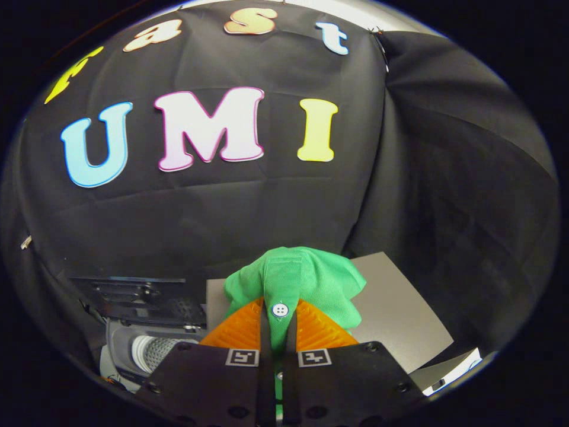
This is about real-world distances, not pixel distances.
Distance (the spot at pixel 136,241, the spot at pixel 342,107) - 99.9 cm.
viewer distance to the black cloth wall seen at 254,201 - 72.0 cm.
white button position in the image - 280,309
